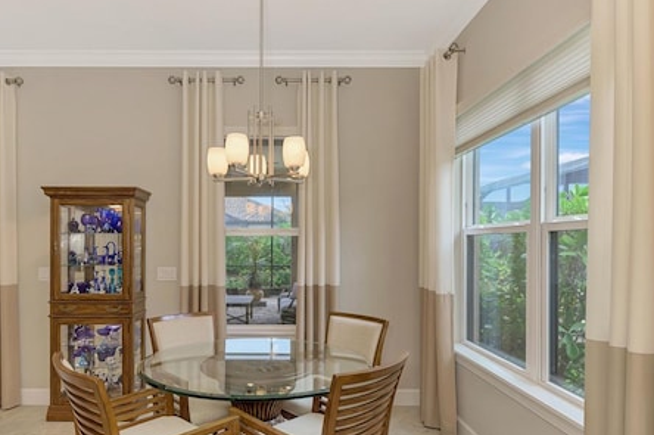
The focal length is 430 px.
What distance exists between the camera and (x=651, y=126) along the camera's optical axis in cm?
129

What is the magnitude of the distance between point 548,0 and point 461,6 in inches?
33.9

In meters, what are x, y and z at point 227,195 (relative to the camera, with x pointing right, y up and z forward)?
(-0.87, 0.19, 3.65)

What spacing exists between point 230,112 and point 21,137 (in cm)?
179

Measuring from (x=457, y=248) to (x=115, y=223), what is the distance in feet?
8.49

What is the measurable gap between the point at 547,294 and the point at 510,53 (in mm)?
1292

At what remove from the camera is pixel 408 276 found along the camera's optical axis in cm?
372

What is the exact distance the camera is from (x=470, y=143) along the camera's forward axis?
3.12m

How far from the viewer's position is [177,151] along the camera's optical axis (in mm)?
3563

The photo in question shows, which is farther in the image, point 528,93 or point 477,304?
point 477,304

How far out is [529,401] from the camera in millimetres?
2332

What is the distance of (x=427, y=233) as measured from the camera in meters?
3.34

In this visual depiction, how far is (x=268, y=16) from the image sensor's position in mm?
3009

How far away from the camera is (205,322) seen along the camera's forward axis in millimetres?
2843

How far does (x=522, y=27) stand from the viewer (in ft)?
7.99

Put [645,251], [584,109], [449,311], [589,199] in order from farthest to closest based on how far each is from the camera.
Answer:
[449,311] → [584,109] → [589,199] → [645,251]

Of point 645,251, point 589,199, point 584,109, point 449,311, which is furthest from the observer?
point 449,311

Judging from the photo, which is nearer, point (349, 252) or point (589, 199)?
point (589, 199)

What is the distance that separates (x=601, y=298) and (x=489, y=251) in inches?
64.2

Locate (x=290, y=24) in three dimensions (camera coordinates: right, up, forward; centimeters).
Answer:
(-27, 135, 312)

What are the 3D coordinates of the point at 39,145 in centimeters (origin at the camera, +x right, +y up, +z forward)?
(-244, 61, 342)

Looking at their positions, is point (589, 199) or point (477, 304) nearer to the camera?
point (589, 199)

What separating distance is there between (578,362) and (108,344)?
305 cm
